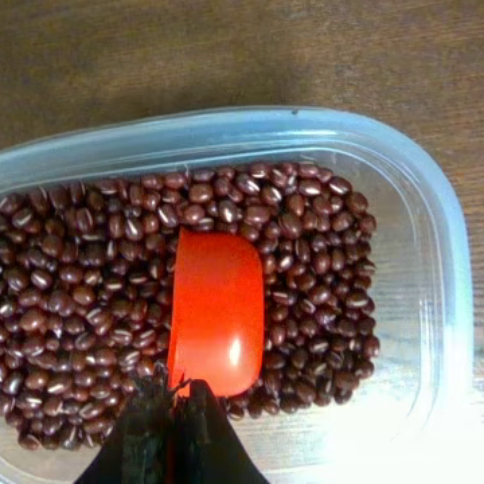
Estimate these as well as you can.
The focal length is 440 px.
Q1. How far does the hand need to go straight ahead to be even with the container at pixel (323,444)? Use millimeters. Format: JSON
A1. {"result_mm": 74}

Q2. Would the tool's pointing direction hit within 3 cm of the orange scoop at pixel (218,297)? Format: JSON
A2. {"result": true}

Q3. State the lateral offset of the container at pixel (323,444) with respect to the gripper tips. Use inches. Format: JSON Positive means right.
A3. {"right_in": 2.6}

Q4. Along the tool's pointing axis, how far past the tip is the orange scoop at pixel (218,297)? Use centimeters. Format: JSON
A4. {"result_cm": 3.8}

